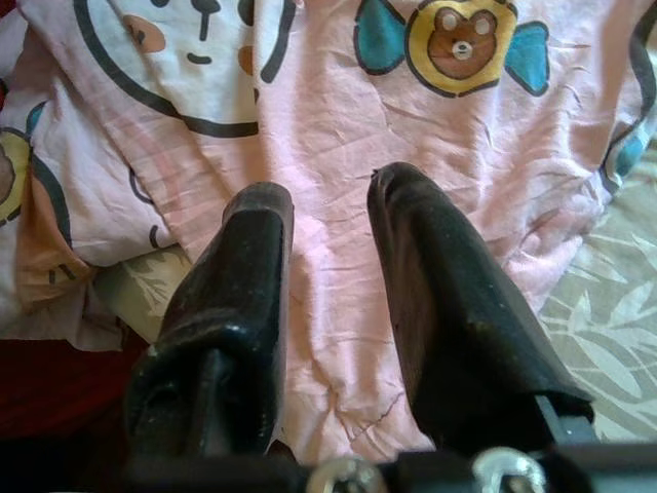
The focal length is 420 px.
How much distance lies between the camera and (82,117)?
290 mm

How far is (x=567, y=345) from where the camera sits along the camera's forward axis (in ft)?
0.86

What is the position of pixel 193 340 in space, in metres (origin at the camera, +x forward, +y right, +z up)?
(0.070, -0.022, -0.016)

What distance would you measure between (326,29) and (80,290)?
28.8 cm

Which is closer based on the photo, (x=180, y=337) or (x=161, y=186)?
(x=180, y=337)

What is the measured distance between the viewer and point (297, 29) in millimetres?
298

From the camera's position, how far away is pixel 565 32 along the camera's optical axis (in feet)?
0.92

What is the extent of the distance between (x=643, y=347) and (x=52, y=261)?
401mm

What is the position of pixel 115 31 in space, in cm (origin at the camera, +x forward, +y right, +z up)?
(28.4, -14.5, 14.8)

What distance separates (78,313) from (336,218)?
10.04 inches

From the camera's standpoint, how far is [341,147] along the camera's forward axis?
0.939ft

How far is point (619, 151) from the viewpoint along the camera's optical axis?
0.883 feet

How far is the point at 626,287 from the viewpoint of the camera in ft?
0.88

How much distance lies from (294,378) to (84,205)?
189 millimetres

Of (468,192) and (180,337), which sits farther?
(468,192)

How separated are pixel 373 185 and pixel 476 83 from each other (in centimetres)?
19.8

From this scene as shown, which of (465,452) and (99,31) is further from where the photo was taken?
(99,31)

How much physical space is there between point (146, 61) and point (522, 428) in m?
0.31

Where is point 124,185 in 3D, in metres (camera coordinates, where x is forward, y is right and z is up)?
(0.296, -0.144, 0.042)

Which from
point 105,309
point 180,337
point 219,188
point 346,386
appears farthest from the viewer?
point 105,309

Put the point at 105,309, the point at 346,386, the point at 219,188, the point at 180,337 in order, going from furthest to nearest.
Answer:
the point at 105,309 → the point at 219,188 → the point at 346,386 → the point at 180,337

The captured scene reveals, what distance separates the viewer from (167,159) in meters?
0.30

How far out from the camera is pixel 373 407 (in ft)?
0.83
